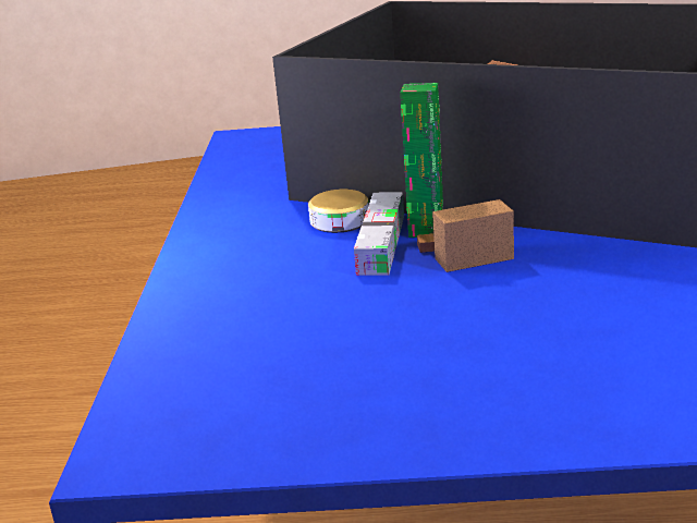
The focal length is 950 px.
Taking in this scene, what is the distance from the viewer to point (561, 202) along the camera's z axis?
125.1 centimetres

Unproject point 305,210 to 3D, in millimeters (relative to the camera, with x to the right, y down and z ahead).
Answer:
(-64, -75, 1409)

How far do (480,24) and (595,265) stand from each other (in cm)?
60.1

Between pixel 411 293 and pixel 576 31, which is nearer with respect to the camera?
pixel 411 293

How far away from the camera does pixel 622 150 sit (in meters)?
1.185

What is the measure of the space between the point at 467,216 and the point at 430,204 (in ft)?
0.331

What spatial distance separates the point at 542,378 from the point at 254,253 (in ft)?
1.572

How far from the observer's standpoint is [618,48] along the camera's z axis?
5.000 ft

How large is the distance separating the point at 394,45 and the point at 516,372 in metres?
0.886

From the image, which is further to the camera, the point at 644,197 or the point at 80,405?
the point at 80,405

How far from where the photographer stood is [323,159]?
139.3cm

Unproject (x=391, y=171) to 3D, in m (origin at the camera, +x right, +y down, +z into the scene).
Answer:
(0.061, -0.127, 1.349)

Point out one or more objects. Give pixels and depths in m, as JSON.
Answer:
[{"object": "box", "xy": [379, 234], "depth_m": 1.215}, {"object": "block", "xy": [426, 243], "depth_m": 1.240}, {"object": "can", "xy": [338, 210], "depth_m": 1.310}]

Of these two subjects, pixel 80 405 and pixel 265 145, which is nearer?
pixel 265 145

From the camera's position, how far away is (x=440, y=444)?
87.2 centimetres

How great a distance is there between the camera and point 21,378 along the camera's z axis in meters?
2.517

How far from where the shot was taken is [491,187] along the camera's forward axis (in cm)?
128.8

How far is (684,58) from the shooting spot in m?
1.484
